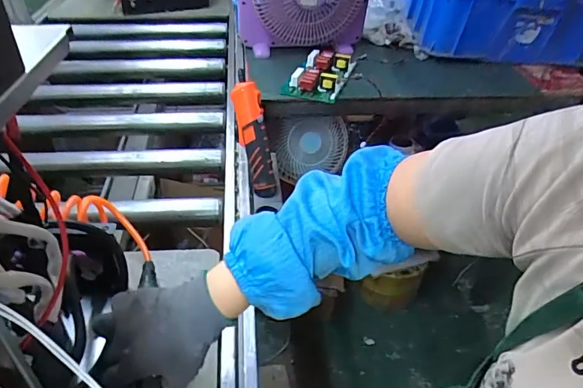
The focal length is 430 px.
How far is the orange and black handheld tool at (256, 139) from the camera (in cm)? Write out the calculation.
Edges: (242, 80), (266, 198)
True span across the line of sight ≈ 20.2 cm
Span in pixels = sqrt((266 - 242)^2 + (198 - 80)^2) = 120 px
Depth = focal length * true span / span in pixels = 430 * 20.2 / 120 = 72.4 cm
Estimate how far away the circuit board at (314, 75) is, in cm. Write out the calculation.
Edges: (282, 93), (357, 64)
True span across the line of sight ≈ 17.8 cm
Span in pixels = sqrt((357 - 282)^2 + (93 - 64)^2) = 80 px
Depth = focal length * true span / span in pixels = 430 * 17.8 / 80 = 95.7 cm
